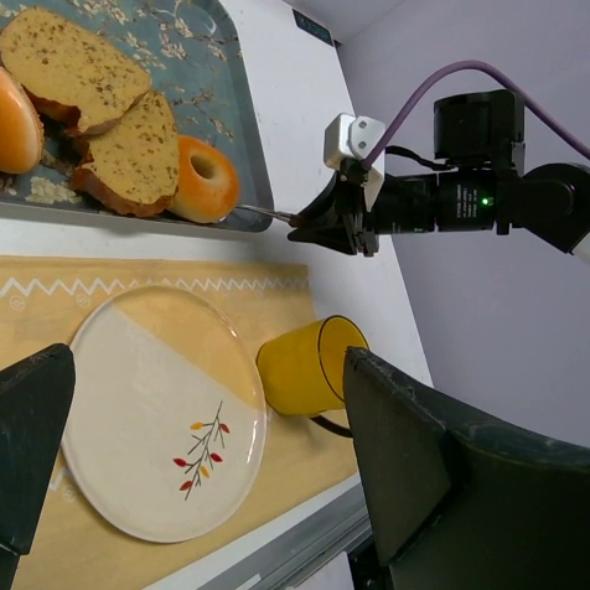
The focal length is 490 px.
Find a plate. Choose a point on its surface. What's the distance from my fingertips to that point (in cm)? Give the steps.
Where the fingertips would meet: pixel (206, 357), depth ≈ 14.9 cm
Plate: pixel (165, 436), depth ≈ 39.5 cm
Ahead = object depth - fingertip depth = 39.5 - 14.9 = 24.6 cm
Right of the fingertips ≈ -4.2 cm
Down from the fingertips ≈ 9.2 cm
Distance = √(ahead² + right² + down²) = √(24.6² + (-4.2)² + 9.2²) = 26.6 cm
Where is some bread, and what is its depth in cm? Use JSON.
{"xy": [79, 81], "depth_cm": 37.5}
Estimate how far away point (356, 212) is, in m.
0.449
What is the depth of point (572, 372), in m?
0.686
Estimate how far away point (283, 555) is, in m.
0.458
